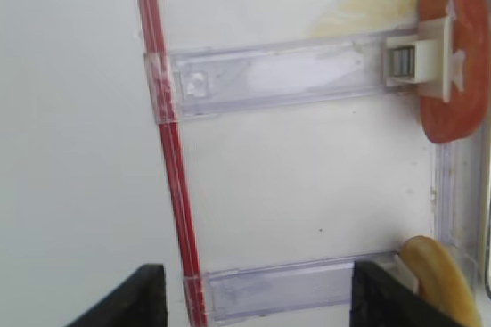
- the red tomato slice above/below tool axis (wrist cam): 0.024 m up
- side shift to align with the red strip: 0.043 m left
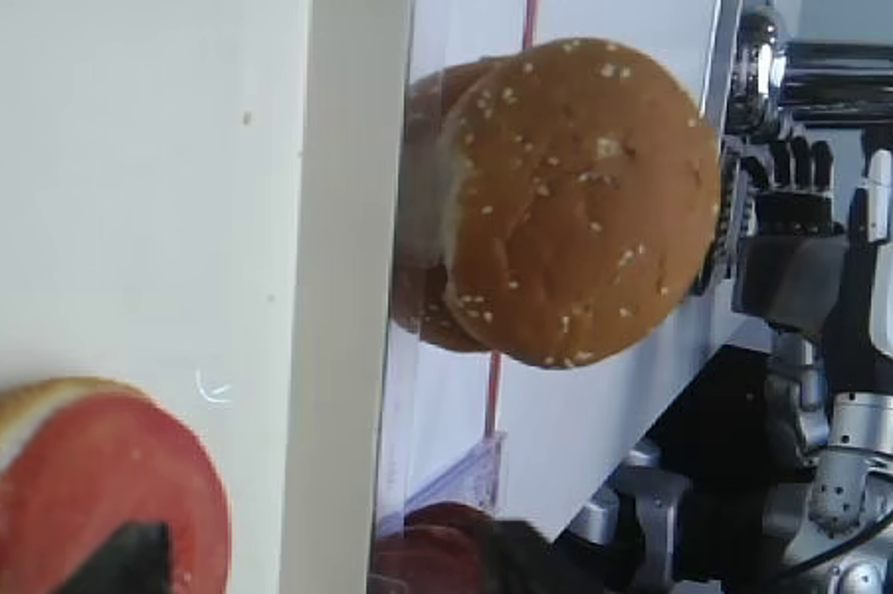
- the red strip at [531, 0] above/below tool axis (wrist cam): 0.063 m up
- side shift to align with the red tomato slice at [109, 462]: 0.037 m left
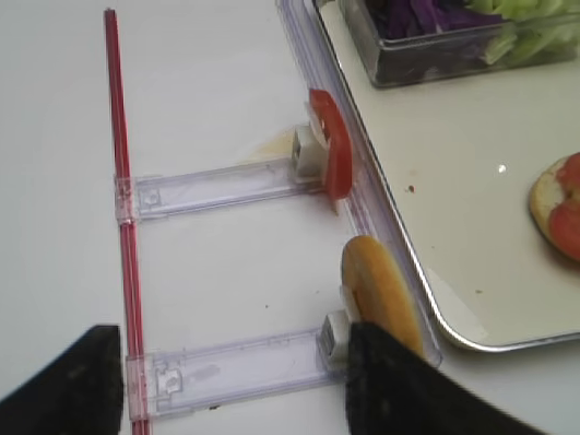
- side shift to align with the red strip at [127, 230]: 0.074 m left
